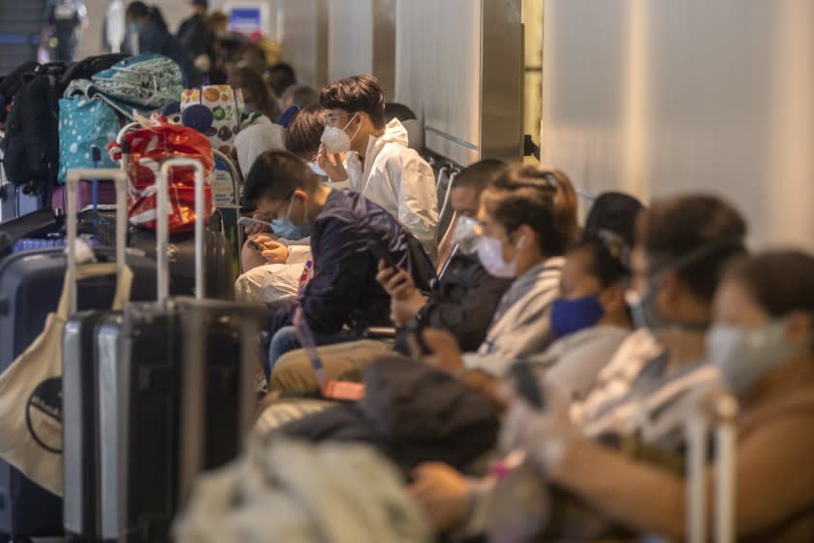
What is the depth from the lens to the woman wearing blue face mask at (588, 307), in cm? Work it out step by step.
Edges: (618, 238), (565, 397)
Actual size parallel to the image plane ≈ 38.4 cm
Size in pixels = √((618 − 565)² + (397 − 238)²) = 168 px
Focal length ≈ 3130 px
Depth = focal length × actual size / size in pixels = 3130 × 38.4 / 168 = 715.4 cm
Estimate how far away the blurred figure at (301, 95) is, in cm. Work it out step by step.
Edges: (280, 98), (319, 95)
Actual size parallel to the image plane ≈ 24.9 cm
Size in pixels = √((319 − 280)² + (98 − 95)²) = 39 px
Depth = focal length × actual size / size in pixels = 3130 × 24.9 / 39 = 1998.4 cm
